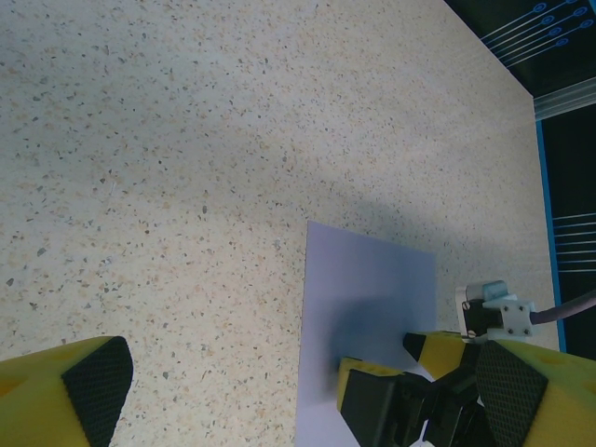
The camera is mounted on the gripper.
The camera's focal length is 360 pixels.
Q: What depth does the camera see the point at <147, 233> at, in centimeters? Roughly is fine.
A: about 22 centimeters
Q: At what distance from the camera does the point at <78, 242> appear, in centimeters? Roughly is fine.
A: about 20 centimeters
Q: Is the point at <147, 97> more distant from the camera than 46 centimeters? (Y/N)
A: N
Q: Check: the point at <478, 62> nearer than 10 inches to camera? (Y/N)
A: N
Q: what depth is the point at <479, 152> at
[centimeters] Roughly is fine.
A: about 55 centimeters
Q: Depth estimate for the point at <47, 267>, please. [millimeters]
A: about 185 millimeters
